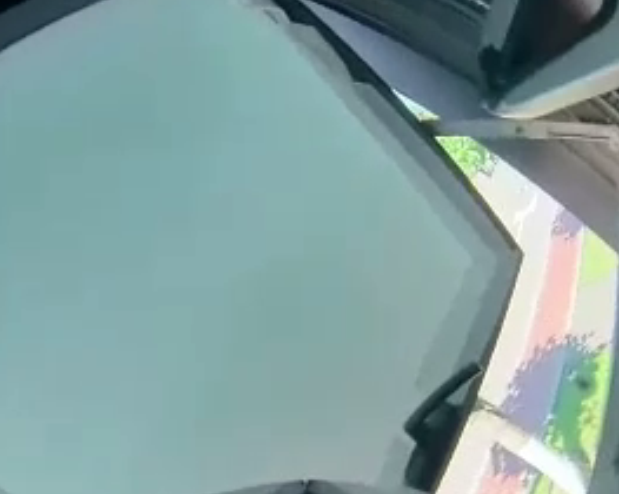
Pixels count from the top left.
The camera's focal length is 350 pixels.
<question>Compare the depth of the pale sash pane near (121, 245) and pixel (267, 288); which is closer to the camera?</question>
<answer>the pale sash pane near (121, 245)</answer>
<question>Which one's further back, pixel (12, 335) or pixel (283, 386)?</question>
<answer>pixel (283, 386)</answer>
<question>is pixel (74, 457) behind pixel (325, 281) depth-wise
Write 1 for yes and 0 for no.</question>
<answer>0</answer>
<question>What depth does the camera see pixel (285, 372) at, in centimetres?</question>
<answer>roughly 37.3 cm</answer>
